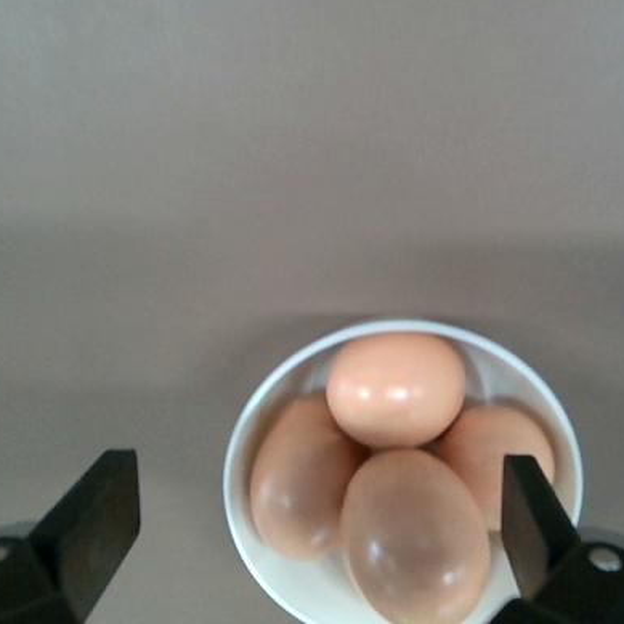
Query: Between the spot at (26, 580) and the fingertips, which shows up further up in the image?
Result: The fingertips.
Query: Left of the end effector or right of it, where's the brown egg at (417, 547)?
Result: Right.
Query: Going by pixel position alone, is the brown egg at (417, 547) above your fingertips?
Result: No.
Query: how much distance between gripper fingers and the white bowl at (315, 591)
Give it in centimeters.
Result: 8.8 centimeters.
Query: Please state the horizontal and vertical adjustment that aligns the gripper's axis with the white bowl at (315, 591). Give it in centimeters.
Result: 0.7 centimeters to the left, then 7.2 centimeters down.
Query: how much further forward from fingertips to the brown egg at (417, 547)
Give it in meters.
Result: 0.008 meters.
